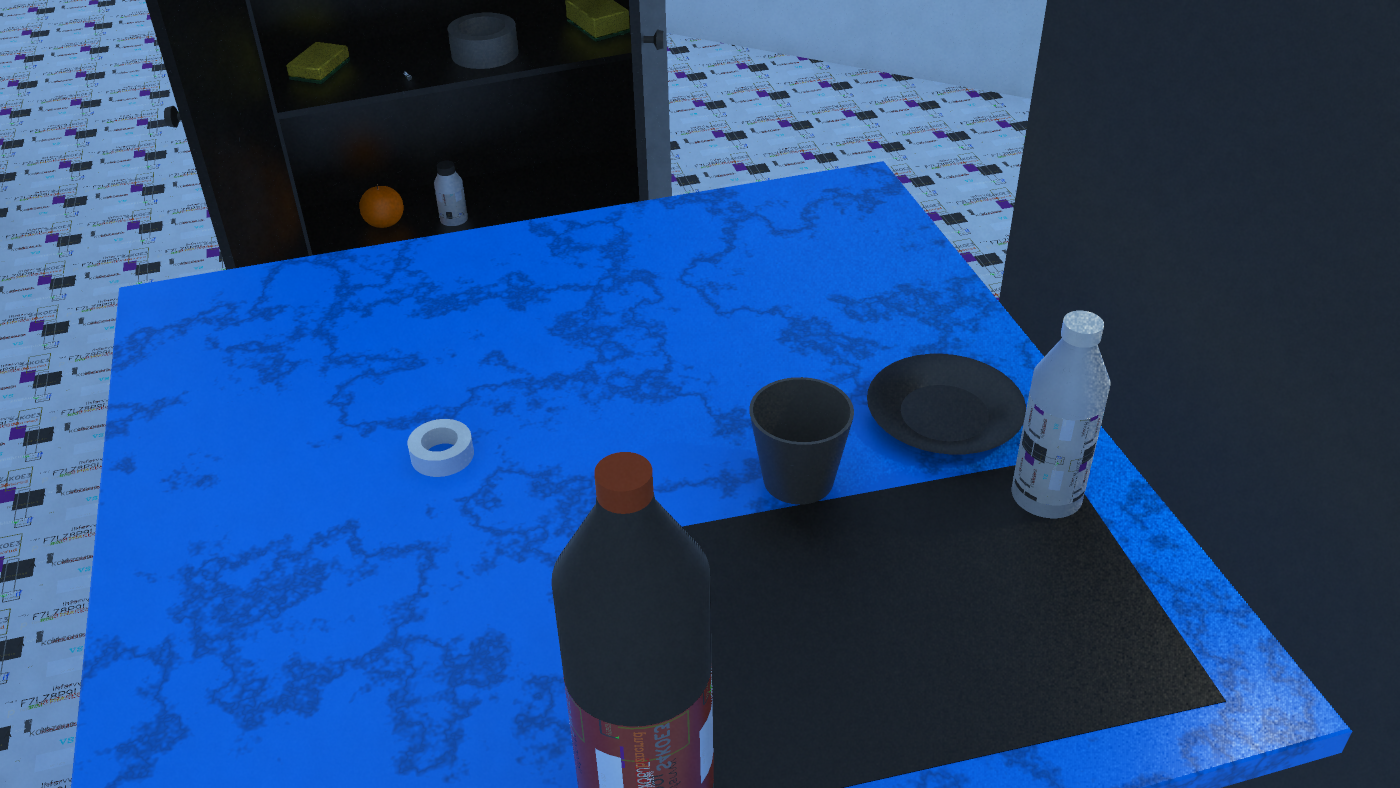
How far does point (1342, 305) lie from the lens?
1.108 m

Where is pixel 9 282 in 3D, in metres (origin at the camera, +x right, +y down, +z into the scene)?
(-1.433, -0.231, 2.677)

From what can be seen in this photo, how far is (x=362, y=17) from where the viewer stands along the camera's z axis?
7.017ft

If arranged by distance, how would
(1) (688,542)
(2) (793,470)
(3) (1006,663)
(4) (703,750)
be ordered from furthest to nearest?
(2) (793,470) → (3) (1006,663) → (4) (703,750) → (1) (688,542)

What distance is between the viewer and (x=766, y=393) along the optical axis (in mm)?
1084

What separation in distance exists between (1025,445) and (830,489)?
0.165m

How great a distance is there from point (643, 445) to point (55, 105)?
9.148ft

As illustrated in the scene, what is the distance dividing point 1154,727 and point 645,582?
1.448 feet

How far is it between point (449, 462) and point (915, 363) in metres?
0.438

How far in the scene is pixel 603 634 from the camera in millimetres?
682

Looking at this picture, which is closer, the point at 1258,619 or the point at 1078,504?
the point at 1258,619

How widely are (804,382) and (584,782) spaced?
41.8 centimetres

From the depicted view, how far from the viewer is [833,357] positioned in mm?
1242

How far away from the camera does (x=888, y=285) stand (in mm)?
1334

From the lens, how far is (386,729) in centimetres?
91.9

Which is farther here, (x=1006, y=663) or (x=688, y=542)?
(x=1006, y=663)

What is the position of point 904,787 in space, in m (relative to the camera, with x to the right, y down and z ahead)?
(0.139, 0.267, 0.875)

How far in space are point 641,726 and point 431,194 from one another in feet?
5.760

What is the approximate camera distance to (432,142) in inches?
91.20

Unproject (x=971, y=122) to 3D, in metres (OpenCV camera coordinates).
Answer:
(0.662, -0.662, 3.147)

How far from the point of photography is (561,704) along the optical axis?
933mm

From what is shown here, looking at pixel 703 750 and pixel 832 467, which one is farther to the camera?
pixel 832 467

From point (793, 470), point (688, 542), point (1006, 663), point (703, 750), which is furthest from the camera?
point (793, 470)
